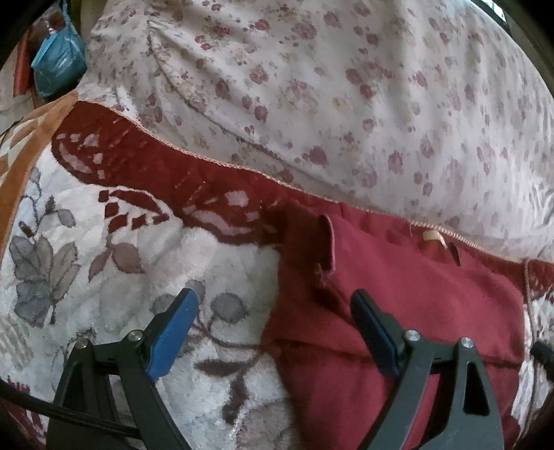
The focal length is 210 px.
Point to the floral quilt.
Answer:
(86, 277)

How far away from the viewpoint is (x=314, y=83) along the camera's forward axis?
23.4cm

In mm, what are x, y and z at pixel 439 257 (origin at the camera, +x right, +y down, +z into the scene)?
(226, 34, 225)

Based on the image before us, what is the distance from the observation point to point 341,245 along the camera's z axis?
0.143 meters

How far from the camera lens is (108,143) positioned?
0.722ft

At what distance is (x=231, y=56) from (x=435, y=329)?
415 mm

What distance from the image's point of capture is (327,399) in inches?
3.96

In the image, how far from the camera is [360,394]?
10.1 cm

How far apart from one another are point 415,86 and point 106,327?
45.9cm

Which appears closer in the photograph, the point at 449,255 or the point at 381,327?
the point at 381,327

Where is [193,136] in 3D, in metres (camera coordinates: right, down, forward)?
(-0.122, -0.145, 0.283)

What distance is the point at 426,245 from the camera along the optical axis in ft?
0.779

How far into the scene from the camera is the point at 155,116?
0.892 feet

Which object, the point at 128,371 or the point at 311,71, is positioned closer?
the point at 128,371

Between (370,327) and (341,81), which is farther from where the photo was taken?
(341,81)

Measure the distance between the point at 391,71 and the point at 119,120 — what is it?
0.415 metres

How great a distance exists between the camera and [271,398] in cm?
11.1

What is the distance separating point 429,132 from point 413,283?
0.736 feet
